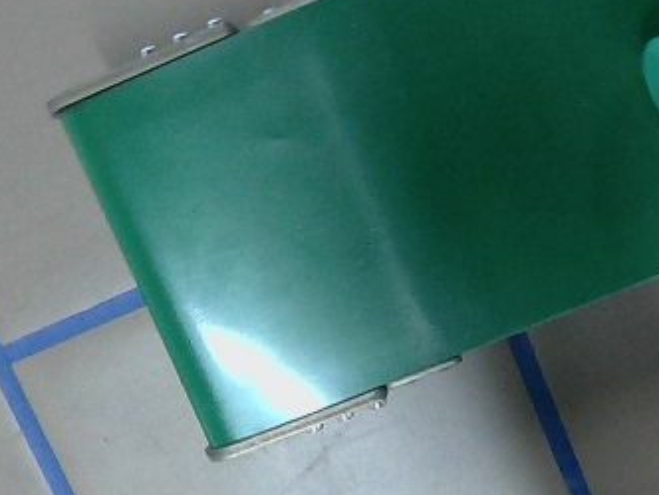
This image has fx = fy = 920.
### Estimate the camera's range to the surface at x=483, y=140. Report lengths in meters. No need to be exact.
0.36m

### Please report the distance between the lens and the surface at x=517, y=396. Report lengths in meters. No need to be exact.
0.44m

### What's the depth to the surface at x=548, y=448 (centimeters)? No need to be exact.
44cm

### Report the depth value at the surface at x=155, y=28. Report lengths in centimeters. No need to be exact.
45cm

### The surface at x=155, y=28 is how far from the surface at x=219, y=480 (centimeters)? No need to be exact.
22cm

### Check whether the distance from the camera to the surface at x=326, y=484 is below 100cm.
Yes

